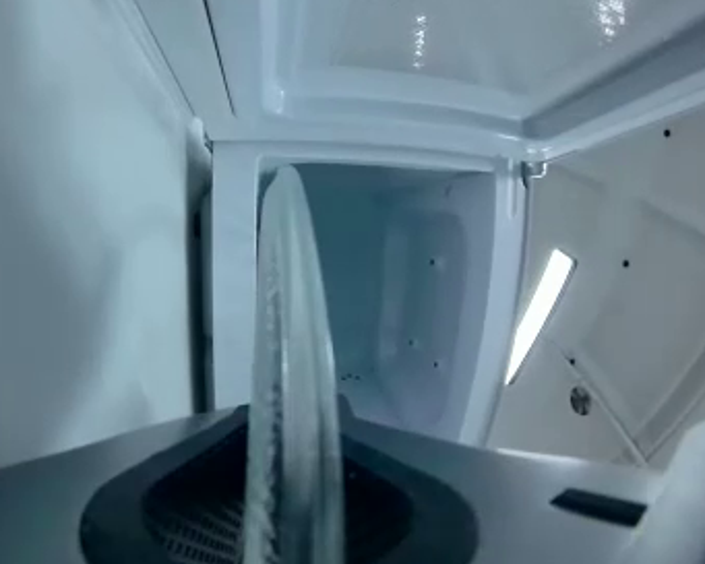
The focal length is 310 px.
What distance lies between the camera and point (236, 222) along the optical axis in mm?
179

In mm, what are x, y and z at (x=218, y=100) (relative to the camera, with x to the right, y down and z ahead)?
(-58, -83, 117)

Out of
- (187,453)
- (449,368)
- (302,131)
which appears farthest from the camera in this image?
(449,368)

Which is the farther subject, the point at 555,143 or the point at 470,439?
the point at 470,439

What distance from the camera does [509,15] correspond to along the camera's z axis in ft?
0.288

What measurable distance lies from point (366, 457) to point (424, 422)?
27.3 centimetres

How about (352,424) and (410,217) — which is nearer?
(352,424)

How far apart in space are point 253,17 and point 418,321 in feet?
1.184

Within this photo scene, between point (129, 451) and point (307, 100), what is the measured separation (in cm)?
15.3

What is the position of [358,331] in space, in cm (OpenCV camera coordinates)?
(1.1, 7.8, 49.6)

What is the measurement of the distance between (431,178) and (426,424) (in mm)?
247

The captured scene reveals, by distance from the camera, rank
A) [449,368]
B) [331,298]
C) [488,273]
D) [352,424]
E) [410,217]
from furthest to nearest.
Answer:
1. [331,298]
2. [410,217]
3. [449,368]
4. [488,273]
5. [352,424]

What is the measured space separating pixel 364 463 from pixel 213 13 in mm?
136

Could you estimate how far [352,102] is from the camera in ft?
0.447

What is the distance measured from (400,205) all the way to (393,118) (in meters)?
0.268

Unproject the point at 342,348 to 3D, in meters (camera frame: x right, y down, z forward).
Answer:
(-0.015, 0.105, 0.496)

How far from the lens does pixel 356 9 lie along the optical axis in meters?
0.087

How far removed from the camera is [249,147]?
169 mm

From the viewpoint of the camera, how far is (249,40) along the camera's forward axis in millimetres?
84

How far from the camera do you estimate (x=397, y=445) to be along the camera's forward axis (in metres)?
0.082

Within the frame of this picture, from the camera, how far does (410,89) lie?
0.446 ft

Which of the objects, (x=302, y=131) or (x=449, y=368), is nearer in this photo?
(x=302, y=131)

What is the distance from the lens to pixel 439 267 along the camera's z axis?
344 mm
